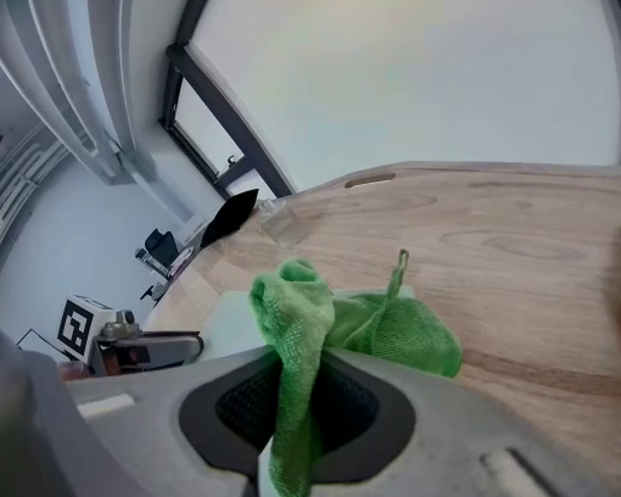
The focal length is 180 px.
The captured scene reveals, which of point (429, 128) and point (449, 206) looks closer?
point (449, 206)

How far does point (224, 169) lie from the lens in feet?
5.09

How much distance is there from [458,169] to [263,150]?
3.561 feet

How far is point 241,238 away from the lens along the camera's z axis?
1.807 feet

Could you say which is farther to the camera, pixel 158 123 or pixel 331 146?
pixel 158 123

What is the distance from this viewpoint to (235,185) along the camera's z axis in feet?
5.16

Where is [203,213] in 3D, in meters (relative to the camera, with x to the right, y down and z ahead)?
(-1.088, -0.365, 1.719)

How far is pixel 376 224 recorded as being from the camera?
0.27m

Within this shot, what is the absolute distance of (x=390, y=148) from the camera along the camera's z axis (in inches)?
25.54

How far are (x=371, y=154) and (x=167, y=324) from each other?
0.97 metres

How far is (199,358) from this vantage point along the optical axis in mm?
172

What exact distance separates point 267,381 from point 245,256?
0.40 meters

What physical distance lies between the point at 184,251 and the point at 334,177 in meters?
1.04

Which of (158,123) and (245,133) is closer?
(245,133)

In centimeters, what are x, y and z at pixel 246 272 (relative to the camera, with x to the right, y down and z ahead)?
(-13.8, 5.1, 38.3)

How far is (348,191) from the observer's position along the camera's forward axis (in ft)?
1.26

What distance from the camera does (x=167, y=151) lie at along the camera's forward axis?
1.38m
